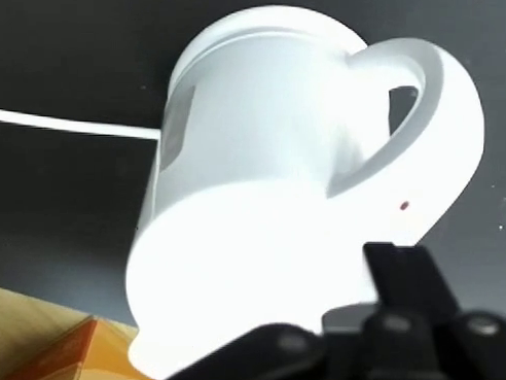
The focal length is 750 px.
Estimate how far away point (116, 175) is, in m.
0.517
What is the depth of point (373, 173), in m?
0.304
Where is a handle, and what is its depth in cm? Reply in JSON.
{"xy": [397, 194], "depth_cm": 30.1}
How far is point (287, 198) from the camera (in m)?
0.306
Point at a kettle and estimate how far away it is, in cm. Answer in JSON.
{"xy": [287, 178], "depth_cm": 30.8}
